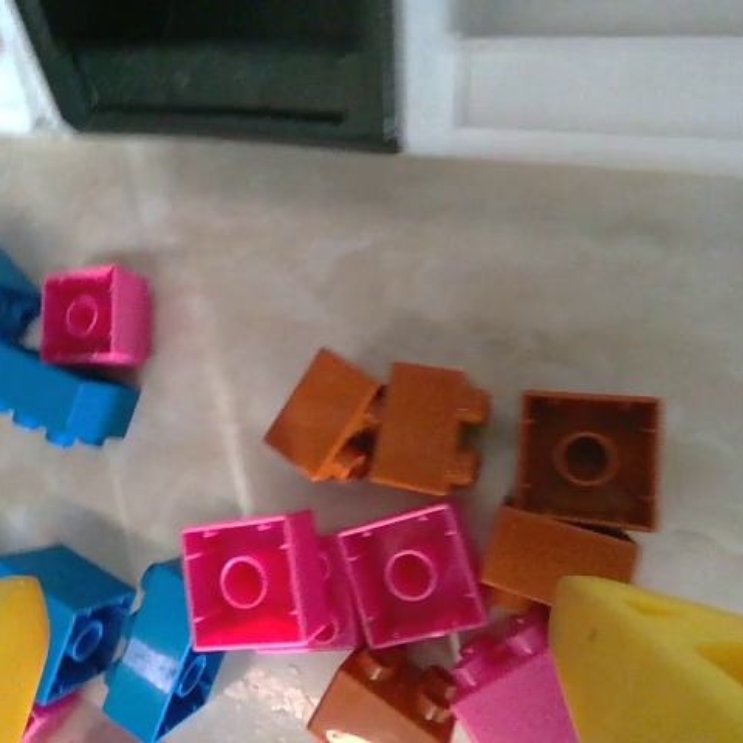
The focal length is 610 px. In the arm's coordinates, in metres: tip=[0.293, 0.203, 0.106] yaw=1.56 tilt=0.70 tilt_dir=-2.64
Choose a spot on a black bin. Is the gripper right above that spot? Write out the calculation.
Black bin: at (211, 70)
Going straight down, the gripper lands at: (405, 549)
Offset right in the picture ~ -0.050 m
Offset up in the picture ~ 0.139 m
Picture right, in the arm's axes = (cos(yaw), sin(yaw)) = (cos(1.56), sin(1.56)) = (0.011, 1.000)
Picture up, in the arm's axes = (-sin(yaw), cos(yaw)) = (-1.000, 0.011)
Move = offset right * picture right + offset up * picture up = -0.050 * (0.011, 1.000) + 0.139 * (-1.000, 0.011) = (-0.140, -0.048) m
New position = tip + move = (0.293, 0.203) + (-0.140, -0.048) = (0.153, 0.155) m
Distance to move = sqrt((-0.140)**2 + (-0.048)**2) = 0.148 m
Lined up (within 0.02 m)? 0.148 >= 0.02, so no
